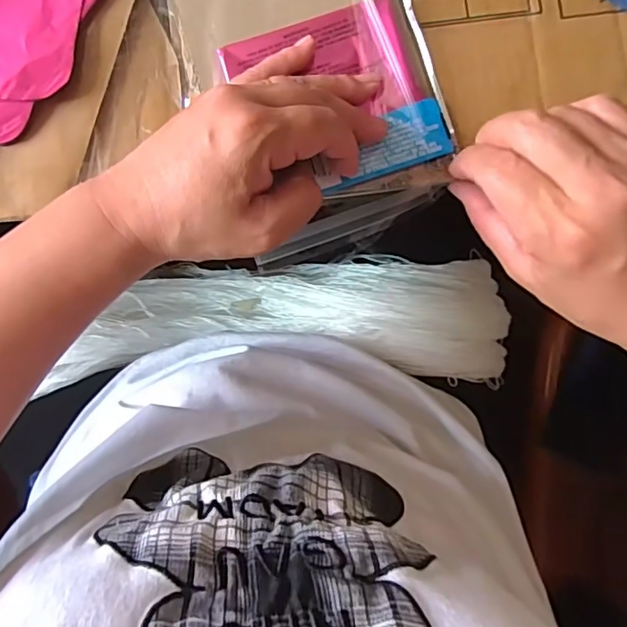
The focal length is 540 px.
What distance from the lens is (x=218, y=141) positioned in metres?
0.21

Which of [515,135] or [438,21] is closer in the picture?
[515,135]

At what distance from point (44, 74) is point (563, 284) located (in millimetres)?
270

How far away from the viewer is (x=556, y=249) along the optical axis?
9.25 inches

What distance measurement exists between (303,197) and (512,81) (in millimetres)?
139

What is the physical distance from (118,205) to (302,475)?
0.496 feet

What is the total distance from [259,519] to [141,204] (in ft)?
0.46

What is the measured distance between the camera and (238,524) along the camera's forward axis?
0.23 meters

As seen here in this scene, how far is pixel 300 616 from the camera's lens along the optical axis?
19.0 cm

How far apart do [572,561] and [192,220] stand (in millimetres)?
582

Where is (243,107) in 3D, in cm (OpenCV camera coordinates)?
(-3.0, -8.7, 21.3)

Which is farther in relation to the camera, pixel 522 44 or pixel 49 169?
pixel 522 44

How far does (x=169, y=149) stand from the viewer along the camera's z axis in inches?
8.82

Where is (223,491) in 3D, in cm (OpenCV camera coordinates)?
(-4.3, 7.6, 25.1)

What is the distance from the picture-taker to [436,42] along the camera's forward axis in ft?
0.94

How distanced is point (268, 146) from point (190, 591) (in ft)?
0.55

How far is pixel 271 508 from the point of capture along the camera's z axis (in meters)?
0.24

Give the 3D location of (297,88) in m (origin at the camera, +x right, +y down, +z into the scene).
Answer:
(-0.009, -0.102, 0.234)

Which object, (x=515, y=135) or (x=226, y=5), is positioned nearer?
(x=515, y=135)

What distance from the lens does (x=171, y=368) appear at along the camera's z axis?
1.311ft

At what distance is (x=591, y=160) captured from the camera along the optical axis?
0.752 ft
